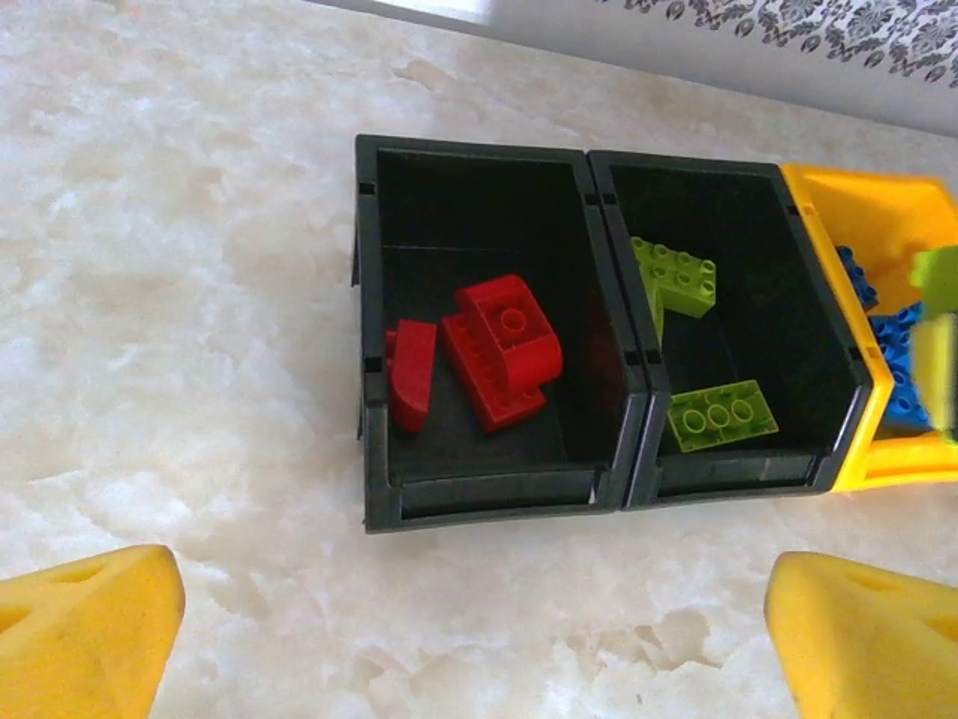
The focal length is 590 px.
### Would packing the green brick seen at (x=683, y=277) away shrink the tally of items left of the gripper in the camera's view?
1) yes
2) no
2

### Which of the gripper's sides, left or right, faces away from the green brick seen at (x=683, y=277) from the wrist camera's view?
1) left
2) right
1

